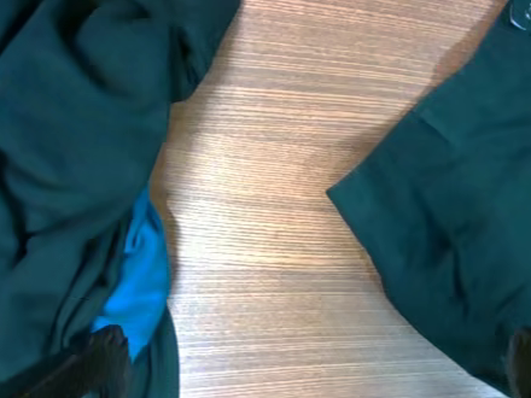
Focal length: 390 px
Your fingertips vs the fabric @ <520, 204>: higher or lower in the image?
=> Lower
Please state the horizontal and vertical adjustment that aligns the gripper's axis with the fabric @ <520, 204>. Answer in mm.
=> Right 178 mm; down 80 mm
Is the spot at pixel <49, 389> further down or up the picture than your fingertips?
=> Down
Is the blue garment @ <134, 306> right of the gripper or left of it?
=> Left
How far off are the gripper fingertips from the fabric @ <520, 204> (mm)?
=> 312 mm
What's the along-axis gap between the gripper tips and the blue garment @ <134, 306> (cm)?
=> 13.9 cm
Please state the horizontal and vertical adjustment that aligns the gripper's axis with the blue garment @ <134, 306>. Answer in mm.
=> Left 128 mm; down 108 mm
